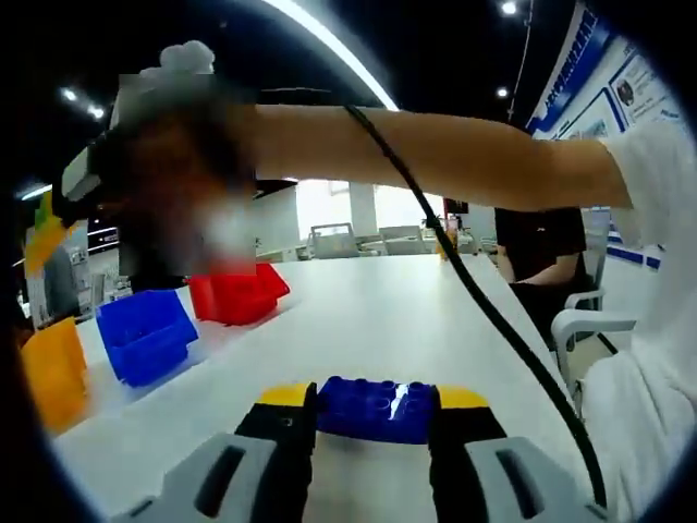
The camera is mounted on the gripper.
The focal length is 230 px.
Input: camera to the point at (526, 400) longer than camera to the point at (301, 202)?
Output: no
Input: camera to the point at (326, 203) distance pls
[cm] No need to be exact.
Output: 452 cm
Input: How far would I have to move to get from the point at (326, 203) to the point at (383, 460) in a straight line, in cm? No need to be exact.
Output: 479 cm
